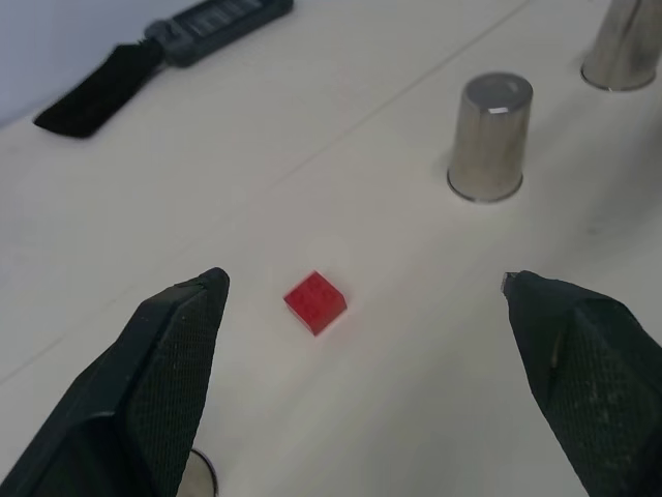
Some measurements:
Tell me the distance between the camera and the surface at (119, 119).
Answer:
Around 47 cm.
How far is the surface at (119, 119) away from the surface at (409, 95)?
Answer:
Around 33 cm.
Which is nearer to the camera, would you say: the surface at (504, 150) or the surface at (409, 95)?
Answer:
The surface at (504, 150).
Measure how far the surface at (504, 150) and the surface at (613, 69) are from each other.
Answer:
Around 16 cm.
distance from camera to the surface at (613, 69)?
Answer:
Around 34 cm.
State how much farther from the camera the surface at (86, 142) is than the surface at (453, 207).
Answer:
Around 15 cm.
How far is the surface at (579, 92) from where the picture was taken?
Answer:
Around 36 cm.
